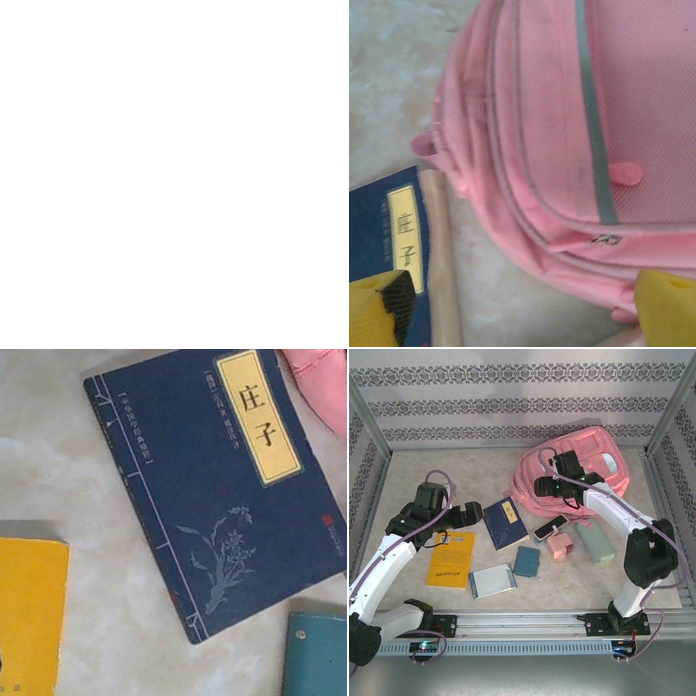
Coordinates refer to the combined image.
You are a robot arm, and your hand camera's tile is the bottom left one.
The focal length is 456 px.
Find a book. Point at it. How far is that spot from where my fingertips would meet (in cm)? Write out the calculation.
Where the fingertips would meet: pixel (220, 647), depth ≈ 9.4 cm
Book: pixel (215, 491), depth ≈ 30.5 cm
Forward = object depth − fingertip depth = 30.5 − 9.4 = 21.1 cm
Right of the fingertips ≈ -0.2 cm
Down from the fingertips ≈ -2.8 cm
Straight-line distance = √(forward² + right² + down²) = √(21.1² + (-0.2)² + (-2.8)²) = 21.3 cm
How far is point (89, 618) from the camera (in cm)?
27.2
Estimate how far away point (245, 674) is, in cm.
31.1
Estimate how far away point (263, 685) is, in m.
0.316
